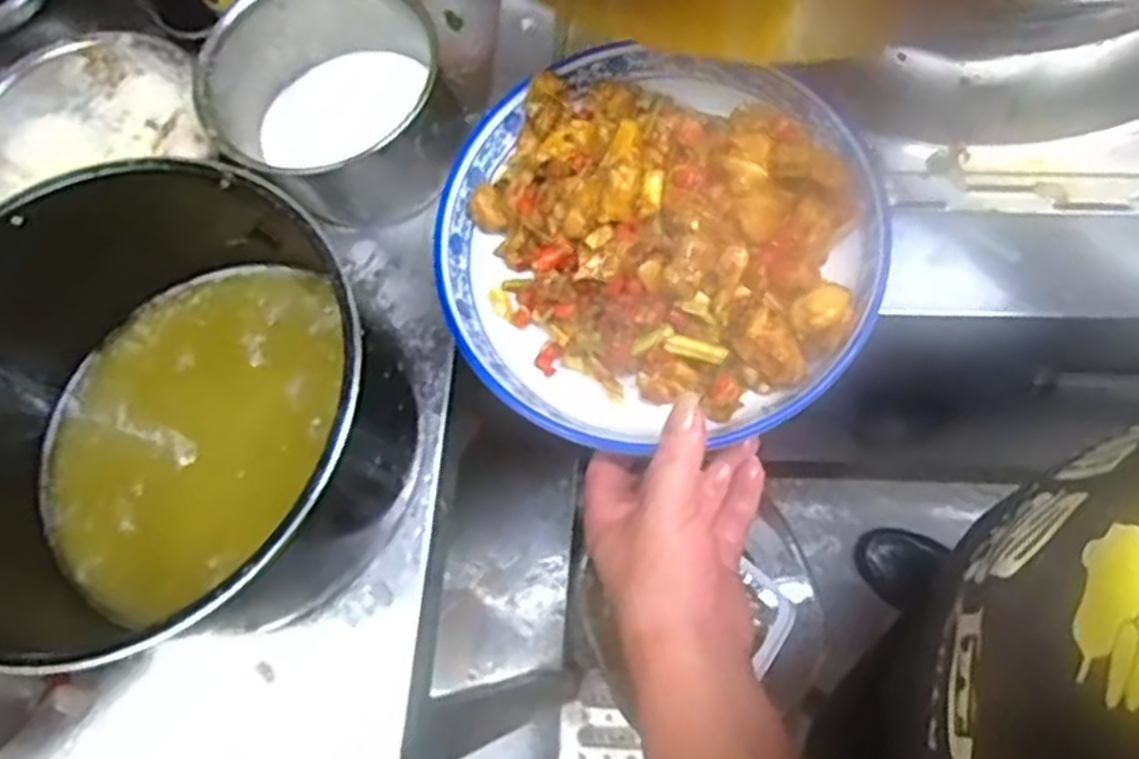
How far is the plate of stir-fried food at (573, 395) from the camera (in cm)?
50.2
